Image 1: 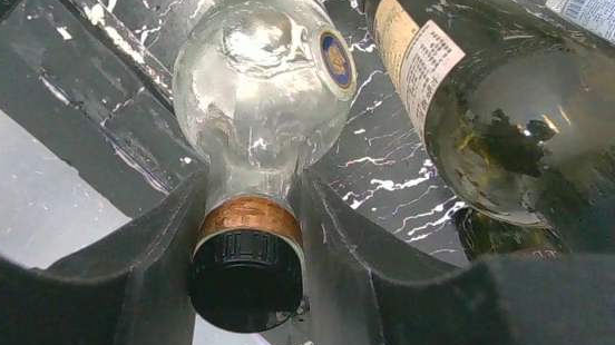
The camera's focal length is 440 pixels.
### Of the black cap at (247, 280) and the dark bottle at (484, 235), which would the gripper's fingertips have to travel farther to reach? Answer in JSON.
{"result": "dark bottle"}

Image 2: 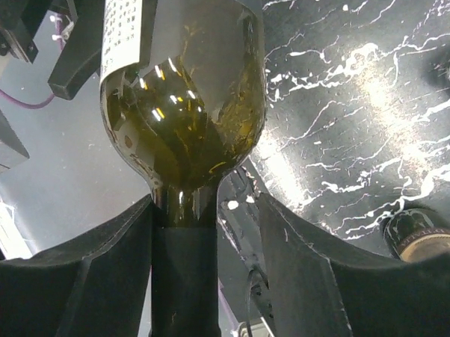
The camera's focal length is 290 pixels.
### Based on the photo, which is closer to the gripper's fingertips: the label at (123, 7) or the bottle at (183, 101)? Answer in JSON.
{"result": "bottle"}

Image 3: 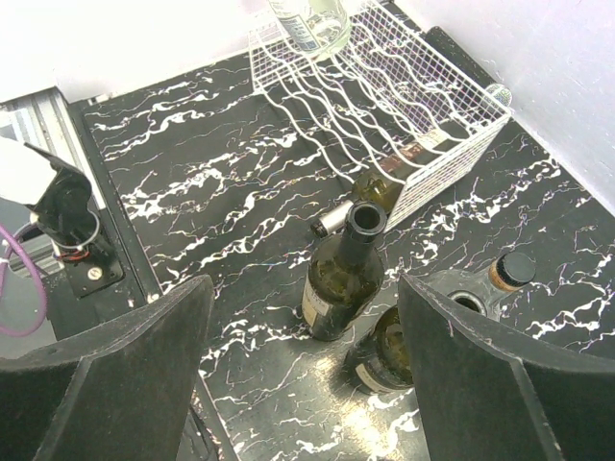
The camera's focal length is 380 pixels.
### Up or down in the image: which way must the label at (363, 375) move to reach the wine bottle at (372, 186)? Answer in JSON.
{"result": "up"}

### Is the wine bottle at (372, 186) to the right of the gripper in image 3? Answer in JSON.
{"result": true}

